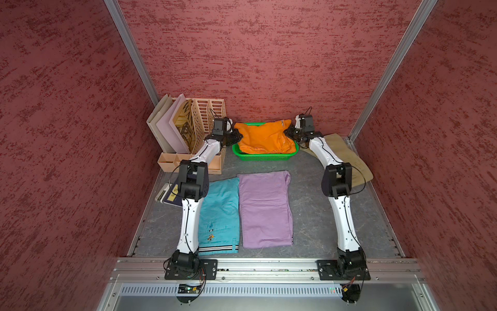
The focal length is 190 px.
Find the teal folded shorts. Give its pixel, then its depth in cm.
(219, 231), 82.3 cm
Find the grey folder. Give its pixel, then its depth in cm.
(152, 122), 86.5 cm
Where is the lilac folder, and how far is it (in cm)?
(176, 144), 97.5 cm
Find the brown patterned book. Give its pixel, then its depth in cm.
(183, 121), 99.8 cm
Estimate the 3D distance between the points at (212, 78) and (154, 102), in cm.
35.9
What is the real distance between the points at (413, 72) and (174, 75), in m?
1.093
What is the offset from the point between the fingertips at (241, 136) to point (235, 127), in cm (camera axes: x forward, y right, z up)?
4.2, -4.1, 6.1
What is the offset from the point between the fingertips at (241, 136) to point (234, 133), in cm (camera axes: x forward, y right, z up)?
-10.1, -3.0, 0.7
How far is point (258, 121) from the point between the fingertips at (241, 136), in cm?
18.2
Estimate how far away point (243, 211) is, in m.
0.894
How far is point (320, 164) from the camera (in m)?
1.089
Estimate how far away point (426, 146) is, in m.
0.735
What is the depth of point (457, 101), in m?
0.625
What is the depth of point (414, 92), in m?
0.795
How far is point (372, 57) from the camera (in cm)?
87.6
